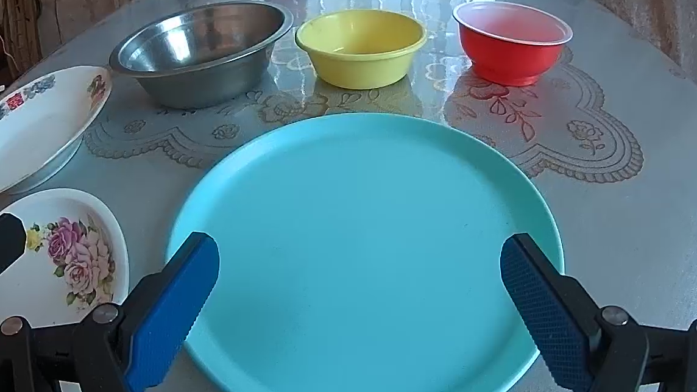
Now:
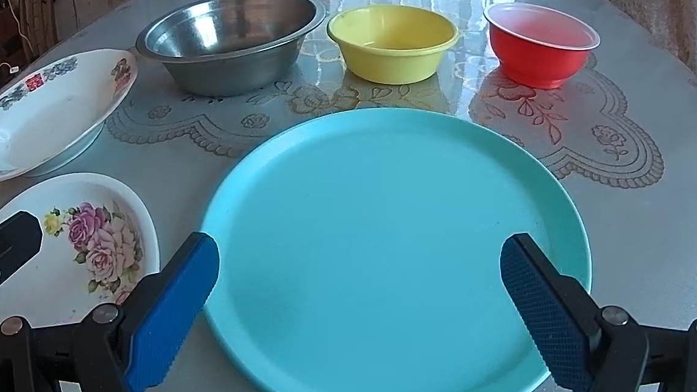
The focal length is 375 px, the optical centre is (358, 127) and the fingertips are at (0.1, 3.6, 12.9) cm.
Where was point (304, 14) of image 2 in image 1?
[273, 23]
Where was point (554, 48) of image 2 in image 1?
[526, 44]
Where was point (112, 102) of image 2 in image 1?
[87, 118]
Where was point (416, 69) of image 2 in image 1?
[385, 72]
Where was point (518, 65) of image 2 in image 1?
[489, 64]
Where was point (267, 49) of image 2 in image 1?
[235, 59]
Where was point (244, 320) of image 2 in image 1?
[216, 332]
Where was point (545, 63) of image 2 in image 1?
[517, 60]
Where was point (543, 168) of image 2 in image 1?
[514, 167]
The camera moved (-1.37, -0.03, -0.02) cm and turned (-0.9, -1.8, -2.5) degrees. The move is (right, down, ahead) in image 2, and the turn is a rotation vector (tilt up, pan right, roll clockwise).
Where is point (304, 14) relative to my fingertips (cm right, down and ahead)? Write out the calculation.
In image 1: (273, 23)
Lens distortion: too large to triangulate
Depth ≈ 34.1 cm
Right of the camera ≈ -5.2 cm
Down from the camera ≈ -10.7 cm
From the fingertips = (right, down, depth) - fingertips = (-5.2, -10.7, 34.1) - (0.1, 3.6, 12.9) = (-5.3, -14.3, 21.2) cm
Between the fingers? no
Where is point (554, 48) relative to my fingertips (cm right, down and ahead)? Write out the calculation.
In image 1: (526, 44)
Lens distortion: too large to triangulate
Depth ≈ 27.1 cm
Right of the camera ≈ 16.0 cm
Down from the camera ≈ -6.5 cm
From the fingertips = (right, down, depth) - fingertips = (16.0, -6.5, 27.1) - (0.1, 3.6, 12.9) = (15.9, -10.1, 14.2) cm
Between the fingers? no
